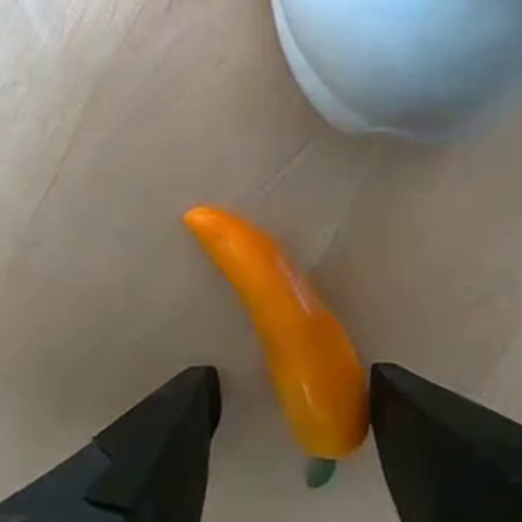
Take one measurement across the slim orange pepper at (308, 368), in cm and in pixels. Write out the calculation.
Physical span ≈ 4.8 cm
Edges: (236, 214), (349, 454)
Apparent span = √((349 - 236)² + (454 - 214)²) = 265 px
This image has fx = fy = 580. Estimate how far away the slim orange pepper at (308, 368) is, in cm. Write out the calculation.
Distance = focal length × physical span / apparent span = 580 × 4.8 / 265 = 10.5 cm
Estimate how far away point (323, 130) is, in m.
0.096
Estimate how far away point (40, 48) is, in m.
0.084
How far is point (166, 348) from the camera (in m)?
0.102
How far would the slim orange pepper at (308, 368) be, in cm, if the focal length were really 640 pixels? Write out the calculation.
Distance = focal length × physical span / apparent span = 640 × 4.8 / 265 = 11.6 cm
